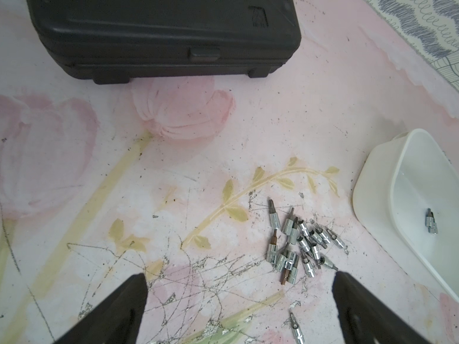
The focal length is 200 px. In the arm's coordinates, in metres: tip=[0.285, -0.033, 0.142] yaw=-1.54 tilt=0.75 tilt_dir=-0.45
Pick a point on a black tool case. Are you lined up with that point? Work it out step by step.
Black tool case: pixel (110, 41)
Going straight down, the gripper lands at: (192, 246)
Error right in the image ≈ -0.077 m
Error up in the image ≈ 0.146 m
Image right, in the arm's axes = (cos(yaw), sin(yaw)) = (cos(-1.54), sin(-1.54)) = (0.031, -1.000)
Image up, in the arm's axes = (-sin(yaw), cos(yaw)) = (1.000, 0.031)
Move = error right · image right + error up · image up = -0.077 · (0.031, -1.000) + 0.146 · (1.000, 0.031) = (0.144, 0.082) m
Goal = tip + move = (0.285, -0.033) + (0.144, 0.082) = (0.429, 0.049) m
Length of the move = √(0.144² + 0.082²) = 0.166 m
Lined up (within 0.02 m)? 0.166 ≥ 0.02, so no
